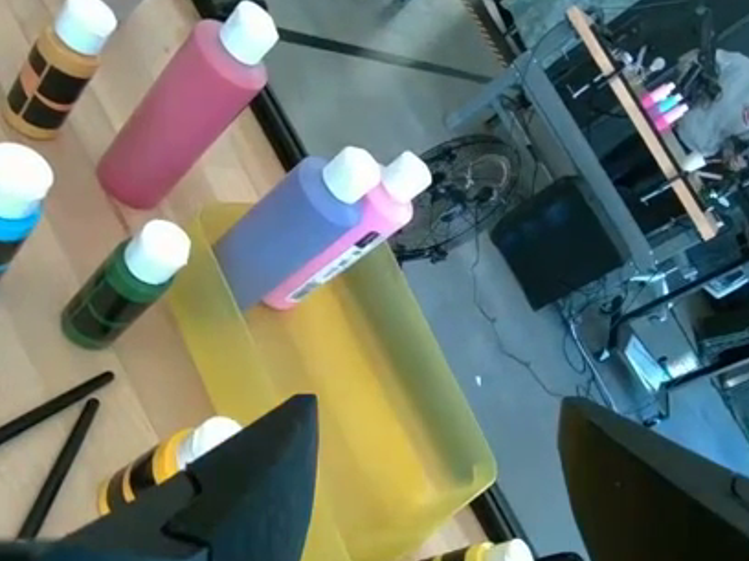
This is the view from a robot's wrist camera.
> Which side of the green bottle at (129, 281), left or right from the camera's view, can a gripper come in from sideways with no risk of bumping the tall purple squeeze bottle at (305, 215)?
left
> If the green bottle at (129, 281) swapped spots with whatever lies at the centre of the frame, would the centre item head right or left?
left
